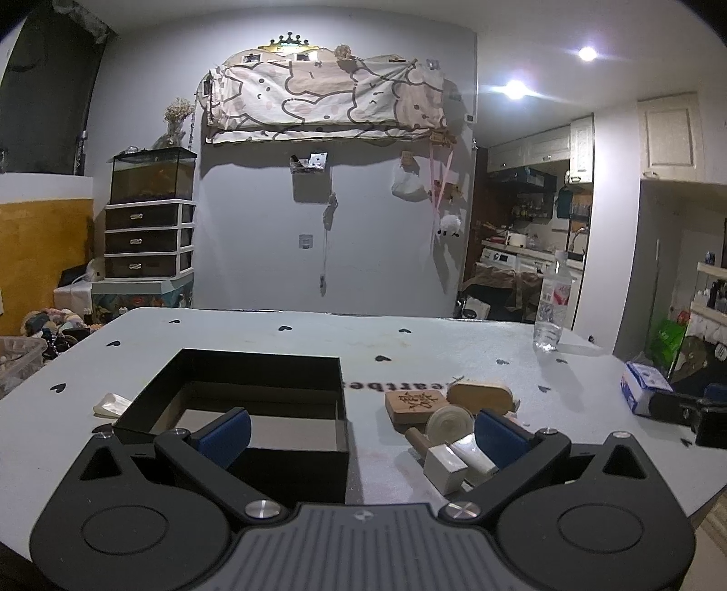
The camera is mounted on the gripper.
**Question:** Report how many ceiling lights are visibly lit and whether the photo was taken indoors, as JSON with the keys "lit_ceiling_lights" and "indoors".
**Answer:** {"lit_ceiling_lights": 2, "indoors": true}

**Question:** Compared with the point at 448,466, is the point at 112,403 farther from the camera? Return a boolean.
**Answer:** True

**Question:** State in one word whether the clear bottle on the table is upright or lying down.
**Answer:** Upright

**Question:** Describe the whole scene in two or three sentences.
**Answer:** A dark gripper with blue pads reaches toward a white table patterned with small dark hearts, which holds an open black box, a group of small wooden and white items, and a clear bottle. Behind the table is a pale wall with a patterned fabric hung high up, and a stack of drawers with a glass tank on top stands to the left. A kitchen area with cabinets is visible through an opening on the right.

